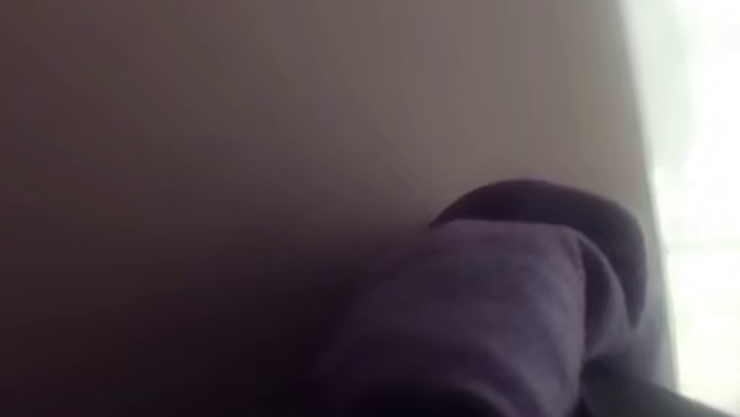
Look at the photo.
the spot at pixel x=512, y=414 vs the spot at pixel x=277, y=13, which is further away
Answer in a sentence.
Comparing the spot at pixel x=277, y=13 and the spot at pixel x=512, y=414, the more distant object is the spot at pixel x=277, y=13.
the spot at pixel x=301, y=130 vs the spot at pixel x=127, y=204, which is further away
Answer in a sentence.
Comparing the spot at pixel x=127, y=204 and the spot at pixel x=301, y=130, the more distant object is the spot at pixel x=301, y=130.
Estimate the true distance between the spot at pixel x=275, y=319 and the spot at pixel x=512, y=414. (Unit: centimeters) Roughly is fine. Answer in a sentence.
The direct distance between the spot at pixel x=275, y=319 and the spot at pixel x=512, y=414 works out to 9 centimeters.
